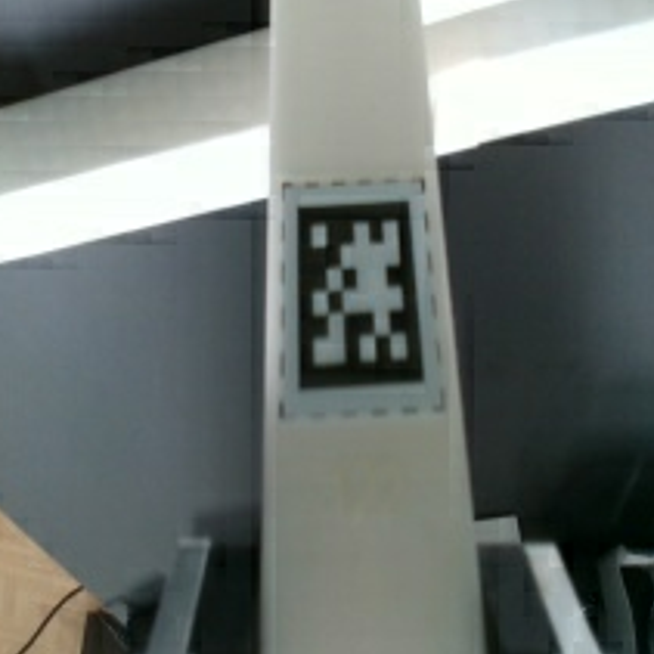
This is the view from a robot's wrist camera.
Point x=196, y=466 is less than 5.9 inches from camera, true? no
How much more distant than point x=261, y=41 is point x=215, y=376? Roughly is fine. about 5 inches
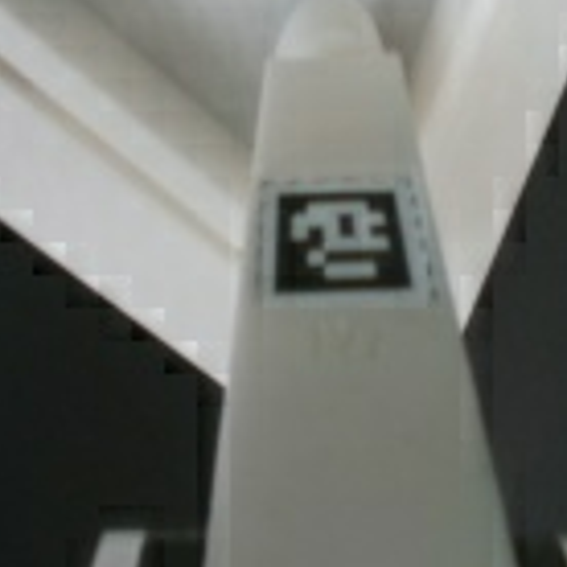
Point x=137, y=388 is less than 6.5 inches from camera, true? no
